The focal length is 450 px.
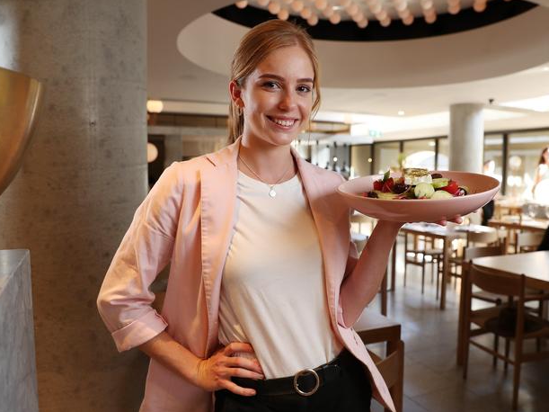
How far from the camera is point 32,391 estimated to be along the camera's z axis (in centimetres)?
73

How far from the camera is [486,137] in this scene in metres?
11.6

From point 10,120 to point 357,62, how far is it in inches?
250

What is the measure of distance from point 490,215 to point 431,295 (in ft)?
11.2

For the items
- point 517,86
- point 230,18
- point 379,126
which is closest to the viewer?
point 230,18

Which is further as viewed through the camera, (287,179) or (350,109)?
(350,109)

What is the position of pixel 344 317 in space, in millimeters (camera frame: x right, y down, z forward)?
(186, 297, 1191)

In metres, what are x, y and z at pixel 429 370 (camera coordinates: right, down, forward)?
(1.21, 1.29, 3.52)

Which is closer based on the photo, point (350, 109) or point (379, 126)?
point (350, 109)

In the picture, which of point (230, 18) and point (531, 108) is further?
point (531, 108)

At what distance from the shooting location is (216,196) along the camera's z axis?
1.04 meters

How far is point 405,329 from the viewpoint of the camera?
439 centimetres

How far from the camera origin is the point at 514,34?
5200mm

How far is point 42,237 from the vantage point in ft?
4.99

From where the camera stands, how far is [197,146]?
12222 mm

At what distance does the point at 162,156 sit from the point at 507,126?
8.64 m

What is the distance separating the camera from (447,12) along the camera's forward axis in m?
5.79

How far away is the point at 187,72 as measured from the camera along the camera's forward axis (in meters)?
6.07

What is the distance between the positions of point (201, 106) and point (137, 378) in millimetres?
9245

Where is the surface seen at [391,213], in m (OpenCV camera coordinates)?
(0.27, 0.02, 1.02)

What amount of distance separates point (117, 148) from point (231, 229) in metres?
0.79

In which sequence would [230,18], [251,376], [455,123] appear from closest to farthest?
[251,376] < [230,18] < [455,123]

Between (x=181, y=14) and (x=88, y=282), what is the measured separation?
2.91 m
